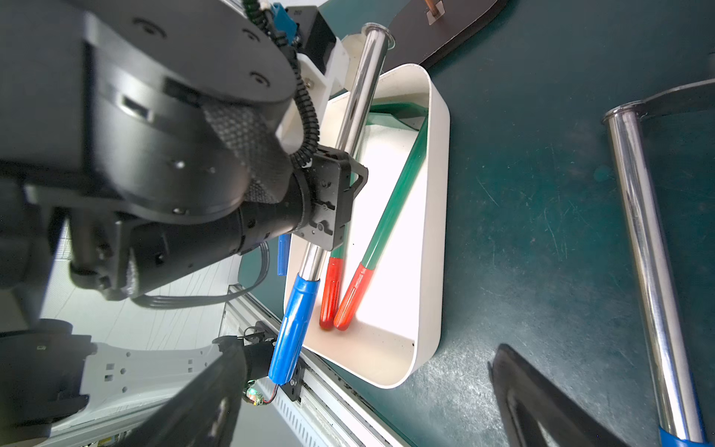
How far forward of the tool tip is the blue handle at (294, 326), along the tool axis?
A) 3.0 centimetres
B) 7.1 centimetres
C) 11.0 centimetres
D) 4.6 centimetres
C
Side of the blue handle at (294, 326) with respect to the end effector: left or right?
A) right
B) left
B
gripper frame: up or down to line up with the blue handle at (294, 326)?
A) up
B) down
B
